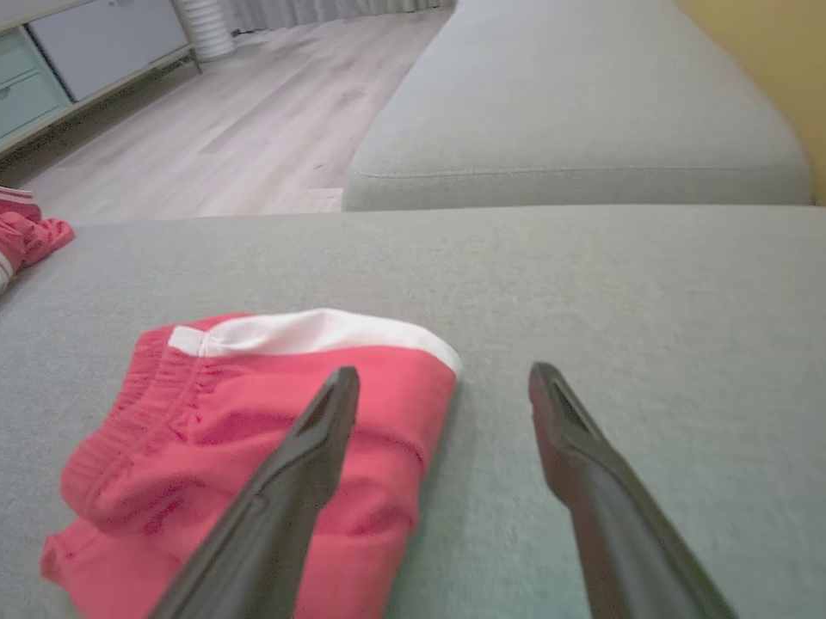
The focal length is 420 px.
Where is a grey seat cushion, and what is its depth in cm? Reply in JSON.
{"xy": [572, 101], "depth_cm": 51.5}
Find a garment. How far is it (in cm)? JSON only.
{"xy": [228, 372], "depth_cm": 18.8}
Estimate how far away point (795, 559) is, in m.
0.152
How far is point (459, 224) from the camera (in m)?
0.341
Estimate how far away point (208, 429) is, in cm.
16.3
